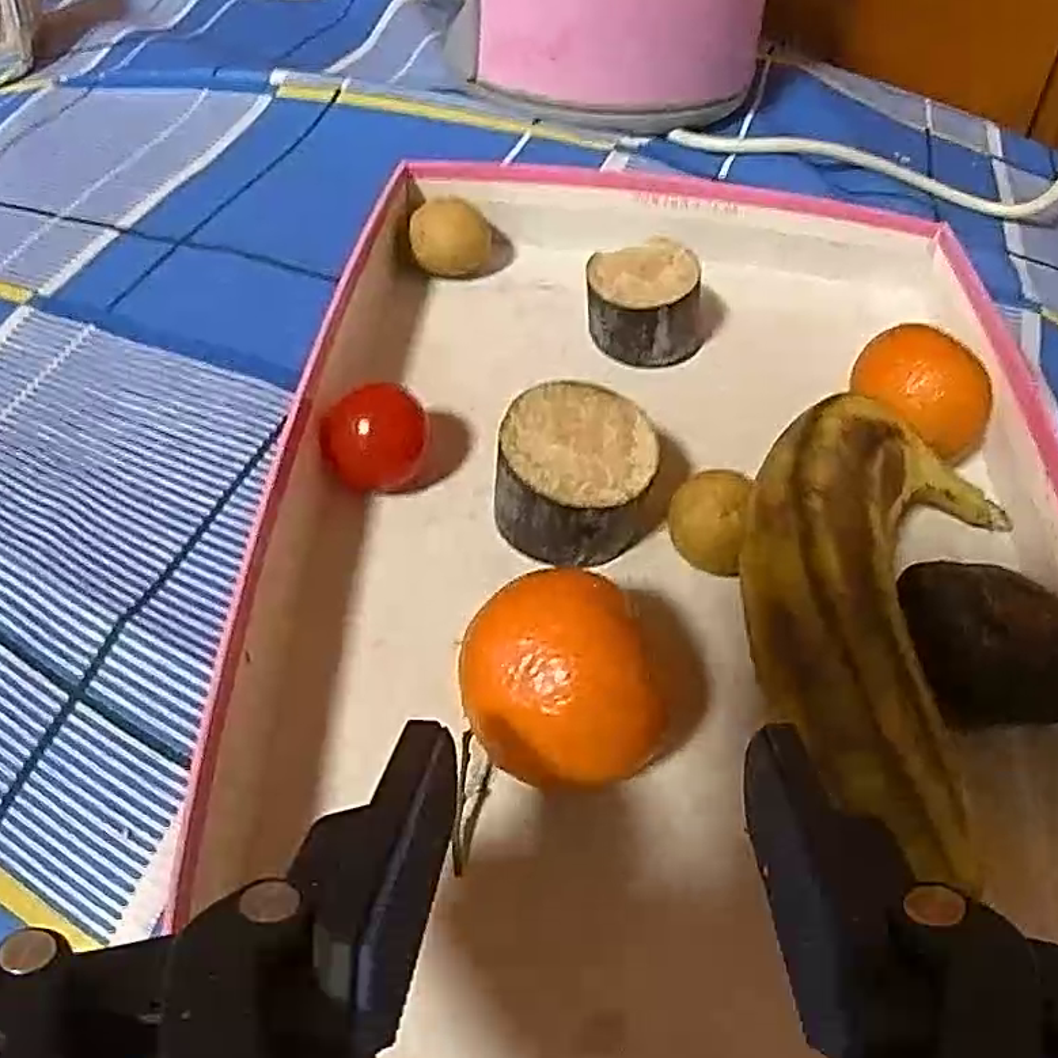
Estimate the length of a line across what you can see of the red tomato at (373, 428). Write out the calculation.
Real span ≈ 2.6 cm
Edge pixels: (373, 382), (373, 490)
Span in the image = 490 − 382 = 108 px
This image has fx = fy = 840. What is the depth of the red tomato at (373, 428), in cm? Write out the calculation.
Depth = focal length × real span ÷ span in the image = 840 × 2.6 ÷ 108 = 20.2 cm
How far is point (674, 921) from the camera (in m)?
0.146
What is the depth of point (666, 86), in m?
0.313
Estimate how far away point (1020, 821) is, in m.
0.163
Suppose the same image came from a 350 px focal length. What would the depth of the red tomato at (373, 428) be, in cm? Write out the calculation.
Depth = focal length × real span ÷ span in the image = 350 × 2.6 ÷ 108 = 8.4 cm
